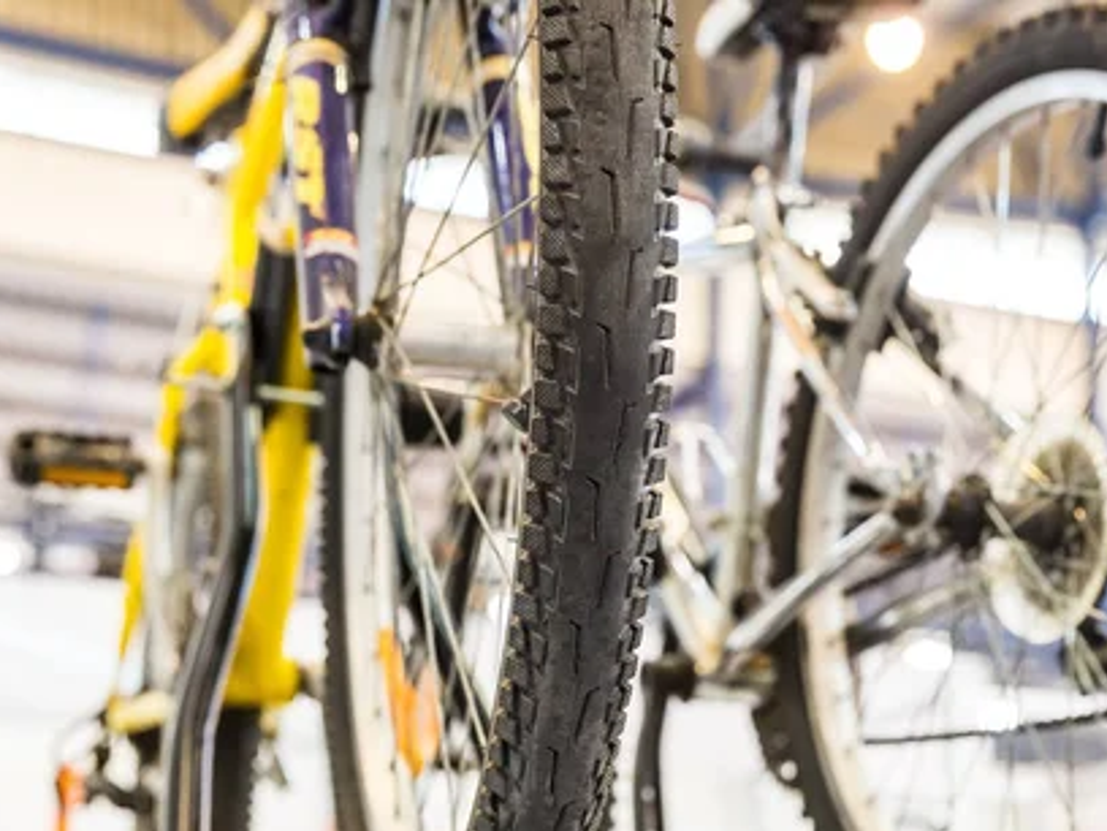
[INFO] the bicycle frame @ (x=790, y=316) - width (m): 0.17
